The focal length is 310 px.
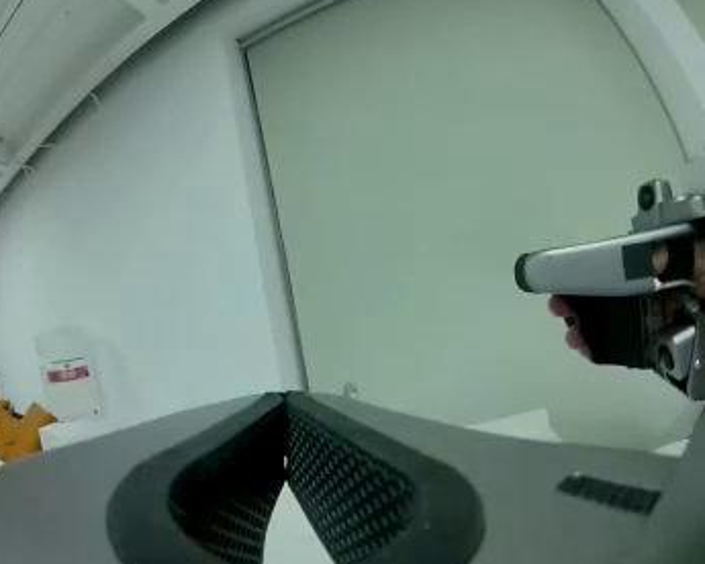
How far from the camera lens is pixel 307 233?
1139 millimetres

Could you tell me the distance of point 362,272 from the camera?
3.584ft

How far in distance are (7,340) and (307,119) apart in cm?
316.4

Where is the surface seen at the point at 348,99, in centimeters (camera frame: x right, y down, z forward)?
(0.7, -71.6, 110.0)

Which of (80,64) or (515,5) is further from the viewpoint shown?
(80,64)

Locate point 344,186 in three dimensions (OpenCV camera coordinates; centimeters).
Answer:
(-2.3, -34.9, 110.7)

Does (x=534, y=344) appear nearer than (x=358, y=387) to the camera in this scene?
Yes

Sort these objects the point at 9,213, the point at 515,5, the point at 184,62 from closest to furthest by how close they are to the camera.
the point at 515,5
the point at 184,62
the point at 9,213

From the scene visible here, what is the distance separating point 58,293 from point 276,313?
1.571 metres

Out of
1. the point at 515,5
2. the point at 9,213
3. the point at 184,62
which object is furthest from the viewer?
the point at 9,213

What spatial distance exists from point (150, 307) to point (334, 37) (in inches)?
56.80

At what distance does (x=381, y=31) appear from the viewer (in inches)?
41.86

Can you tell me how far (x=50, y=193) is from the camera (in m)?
1.453

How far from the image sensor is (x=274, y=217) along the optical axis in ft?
3.788

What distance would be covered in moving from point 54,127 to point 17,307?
60.09 inches

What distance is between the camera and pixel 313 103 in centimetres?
113.4

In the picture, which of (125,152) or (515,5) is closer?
(515,5)

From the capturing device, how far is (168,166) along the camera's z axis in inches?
44.34

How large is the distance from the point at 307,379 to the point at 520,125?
1176 mm

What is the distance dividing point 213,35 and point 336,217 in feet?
3.528

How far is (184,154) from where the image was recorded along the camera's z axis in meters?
1.103

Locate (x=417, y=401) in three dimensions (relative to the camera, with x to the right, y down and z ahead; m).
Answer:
(0.229, 0.406, 1.049)

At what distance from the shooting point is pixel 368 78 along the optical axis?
1080mm
